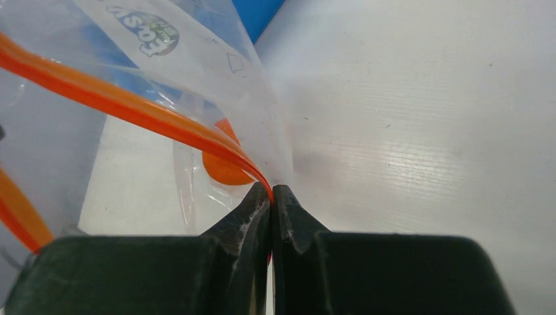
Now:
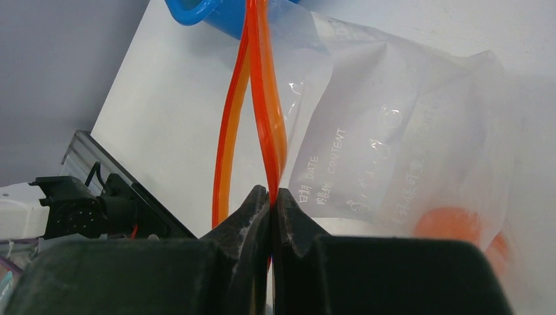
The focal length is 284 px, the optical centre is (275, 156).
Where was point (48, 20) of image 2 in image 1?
[21, 130]
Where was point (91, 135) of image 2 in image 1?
[78, 227]
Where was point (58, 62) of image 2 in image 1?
[36, 166]
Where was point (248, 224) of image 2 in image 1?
on the gripper
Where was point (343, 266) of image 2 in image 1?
on the gripper
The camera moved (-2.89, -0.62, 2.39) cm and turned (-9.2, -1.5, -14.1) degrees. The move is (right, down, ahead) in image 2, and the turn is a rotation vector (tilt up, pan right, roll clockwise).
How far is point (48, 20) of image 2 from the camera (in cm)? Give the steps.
Match in image 1: (21, 130)
Lens distortion: small
Corrected for the turn = (21, 130) rotated by (9.2, 1.5, 14.1) degrees = (43, 22)
Parallax in x = 43 − 48 = -5 px, too small to triangulate
Depth by eye ≈ 51.4 cm
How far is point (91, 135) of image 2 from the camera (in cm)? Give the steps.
Match in image 1: (78, 227)
Lens distortion: small
Corrected for the turn = (78, 227) rotated by (9.2, 1.5, 14.1) degrees = (86, 132)
Parallax in x = 86 − 91 = -5 px, too small to triangulate
Depth by eye ≈ 62.3 cm
